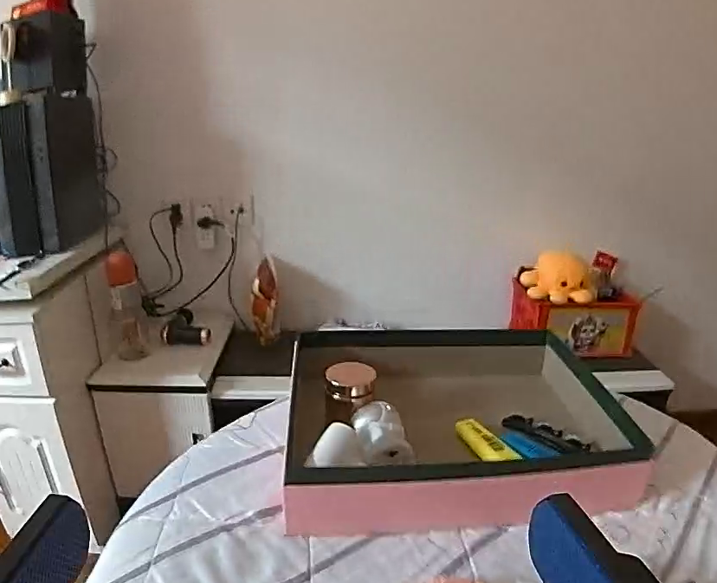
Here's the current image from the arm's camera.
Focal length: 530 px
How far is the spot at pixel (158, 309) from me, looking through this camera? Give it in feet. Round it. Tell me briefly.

5 ft, roughly.

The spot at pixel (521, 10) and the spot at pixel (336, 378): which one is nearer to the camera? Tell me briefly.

The spot at pixel (336, 378) is closer to the camera.

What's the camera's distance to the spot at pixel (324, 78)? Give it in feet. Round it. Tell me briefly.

About 4 ft from the camera.

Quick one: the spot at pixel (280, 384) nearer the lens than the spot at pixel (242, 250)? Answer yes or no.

Yes.

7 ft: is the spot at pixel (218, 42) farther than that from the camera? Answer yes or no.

No.

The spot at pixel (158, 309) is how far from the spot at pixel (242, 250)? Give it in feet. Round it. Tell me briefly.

Just about 1 ft.

